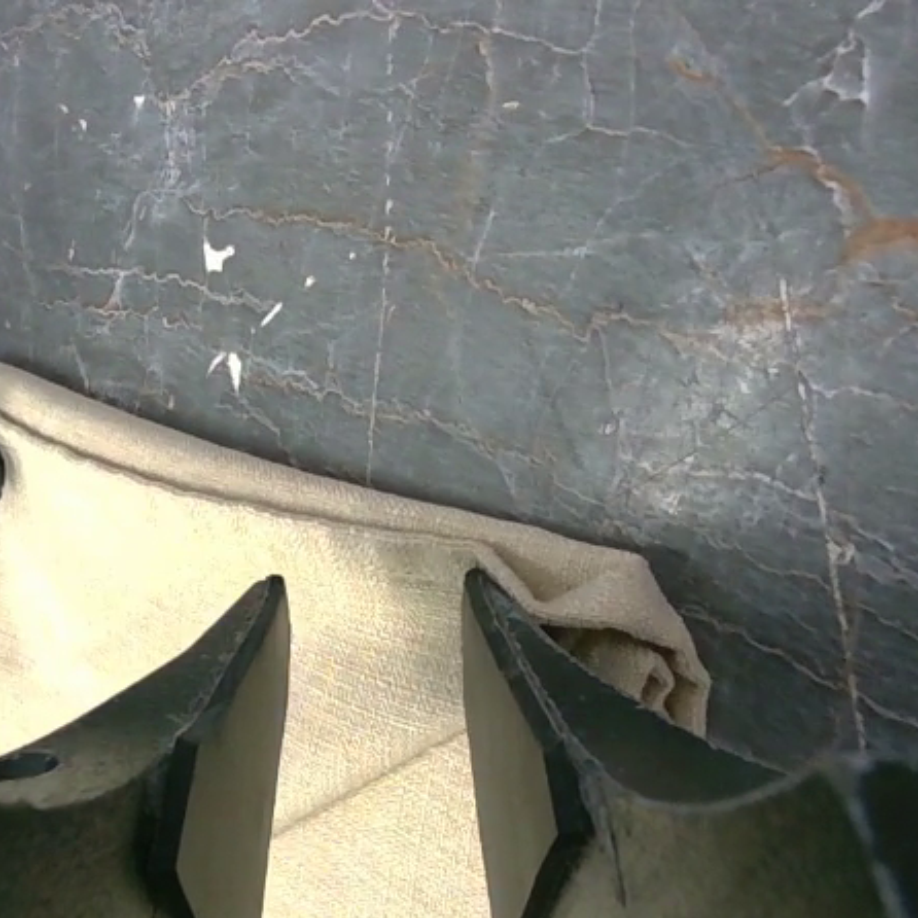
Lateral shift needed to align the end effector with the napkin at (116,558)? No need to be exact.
left 7 centimetres
